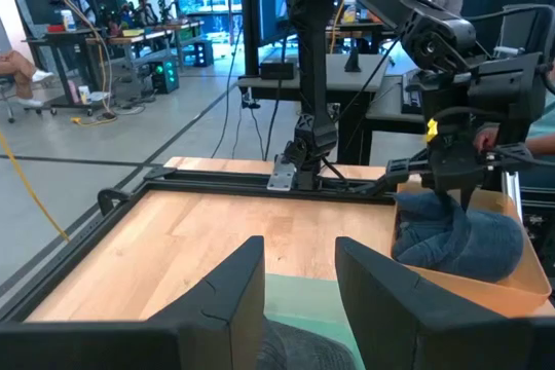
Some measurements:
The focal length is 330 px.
Own-frame vertical end effector shift toward the orange tray @ [509, 293] - Down.
the orange tray @ [509, 293] approach depth from the jaw tips - 241 mm.
the orange tray @ [509, 293] lateral displacement from the fingertips - Right by 289 mm.
